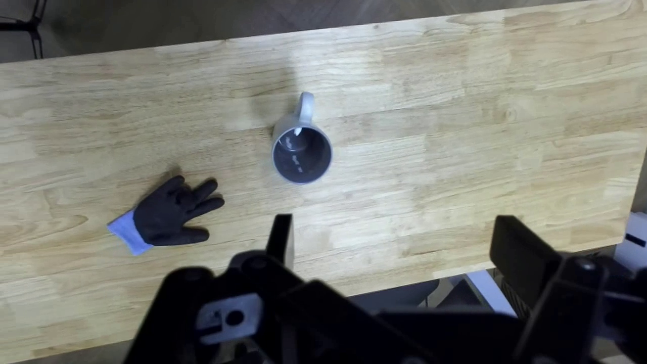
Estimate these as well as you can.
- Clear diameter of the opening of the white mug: 77 mm
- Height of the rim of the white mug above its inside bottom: 119 mm
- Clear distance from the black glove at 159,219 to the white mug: 114 mm
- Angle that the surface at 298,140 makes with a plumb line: 79 deg
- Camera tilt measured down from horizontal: 66 deg
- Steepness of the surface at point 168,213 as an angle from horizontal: 5 deg
